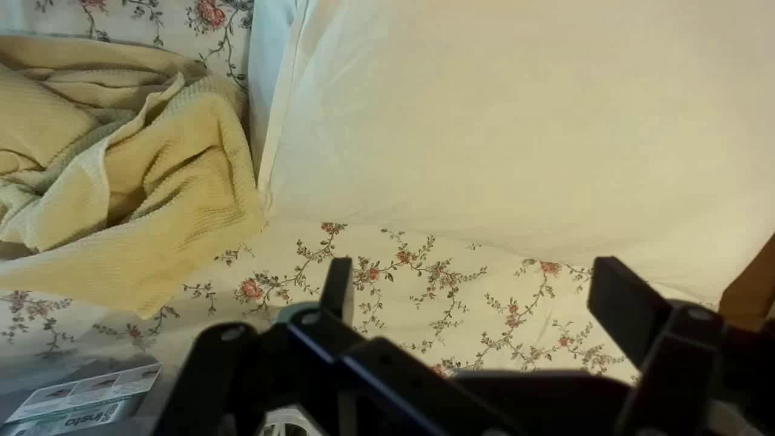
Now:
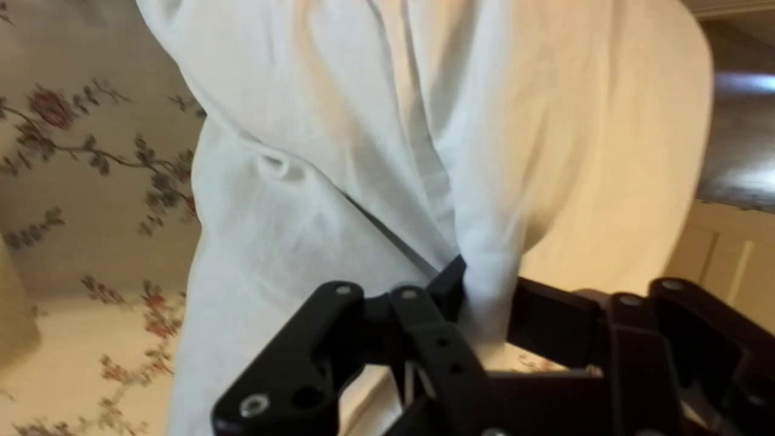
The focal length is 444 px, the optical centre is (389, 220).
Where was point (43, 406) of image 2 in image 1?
[269, 265]
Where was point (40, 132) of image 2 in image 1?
hidden
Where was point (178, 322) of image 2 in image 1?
[342, 227]
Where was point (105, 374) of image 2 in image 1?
[301, 253]
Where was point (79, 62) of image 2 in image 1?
hidden
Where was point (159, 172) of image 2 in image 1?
hidden
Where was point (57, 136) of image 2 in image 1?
hidden
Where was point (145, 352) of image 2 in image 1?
[322, 243]
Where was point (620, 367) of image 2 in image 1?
on the gripper
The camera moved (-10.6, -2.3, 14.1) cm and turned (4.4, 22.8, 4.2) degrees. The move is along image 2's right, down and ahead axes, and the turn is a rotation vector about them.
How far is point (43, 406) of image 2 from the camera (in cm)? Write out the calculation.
In image 1: (269, 265)
Lens distortion: small
Without the rotation = (269, 265) rotated by (-4.4, -22.8, -4.2) degrees = (46, 333)
Disparity in y = 333 - 406 = -73 px
Pixels from centre = 333 - 220 = 113 px
Depth = (focal length · move down - pixels from centre · move ahead) / disparity = (444 · (-2.3) - 113 · 14.1) / (-73) = (-1021.2 - 1593.3) / (-73) = -2614.5 / (-73) = 35.8 cm
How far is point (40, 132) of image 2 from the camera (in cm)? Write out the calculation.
In image 1: hidden, so can't triangulate
Estimated depth ≈ 31.3 cm
